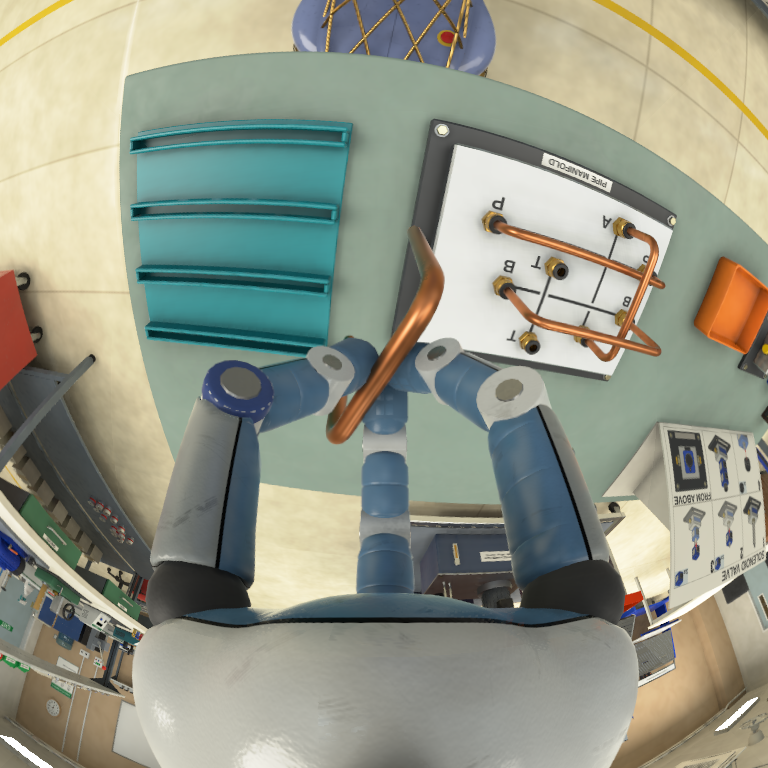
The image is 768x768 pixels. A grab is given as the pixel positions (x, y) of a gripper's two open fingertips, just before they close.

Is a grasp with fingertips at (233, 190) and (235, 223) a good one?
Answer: Yes

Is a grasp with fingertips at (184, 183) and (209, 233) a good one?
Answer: Yes

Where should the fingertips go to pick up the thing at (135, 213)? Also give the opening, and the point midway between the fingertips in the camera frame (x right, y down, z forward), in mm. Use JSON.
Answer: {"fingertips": [[226, 186], [226, 227]], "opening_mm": 40, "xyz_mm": [-147, -165, 273]}

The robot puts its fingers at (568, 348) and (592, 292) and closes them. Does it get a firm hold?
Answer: Yes

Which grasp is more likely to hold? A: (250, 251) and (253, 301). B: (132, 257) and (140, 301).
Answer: A

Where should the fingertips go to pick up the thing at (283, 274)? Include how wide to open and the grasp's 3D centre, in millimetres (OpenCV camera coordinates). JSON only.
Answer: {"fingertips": [[226, 256], [227, 293]], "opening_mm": 40, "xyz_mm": [-157, -109, 313]}

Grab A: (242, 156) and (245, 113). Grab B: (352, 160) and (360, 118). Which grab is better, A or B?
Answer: A

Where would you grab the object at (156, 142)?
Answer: [[230, 155], [234, 115]]

